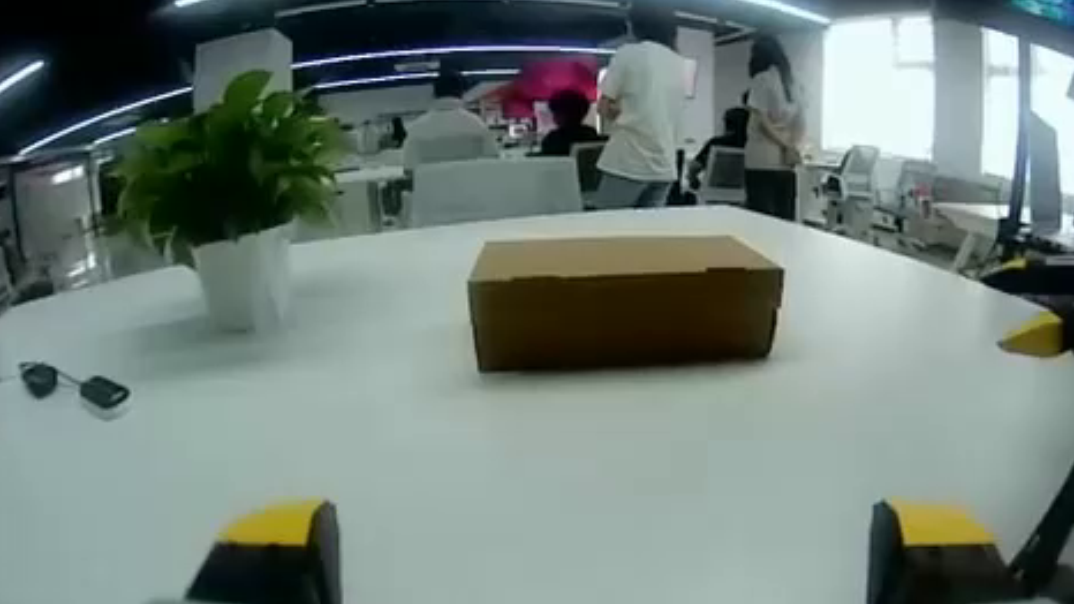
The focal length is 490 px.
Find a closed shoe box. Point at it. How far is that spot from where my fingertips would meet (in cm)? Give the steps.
Where the fingertips would meet: at (582, 485), depth: about 12.4 cm
Closed shoe box: at (625, 303), depth: about 44.9 cm
Forward = object depth - fingertip depth = 44.9 - 12.4 = 32.5 cm
Right of the fingertips: about 3.3 cm
Down from the fingertips: about -4.5 cm
Total distance = sqrt(forward^2 + right^2 + down^2) = sqrt(32.5^2 + 3.3^2 + (-4.5)^2) = 33.0 cm
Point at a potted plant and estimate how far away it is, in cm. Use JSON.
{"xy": [233, 190], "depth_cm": 45.2}
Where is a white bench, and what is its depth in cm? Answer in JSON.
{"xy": [584, 501], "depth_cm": 29.5}
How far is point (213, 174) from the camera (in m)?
0.430
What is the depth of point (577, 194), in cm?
135.2
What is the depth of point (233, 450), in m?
0.310
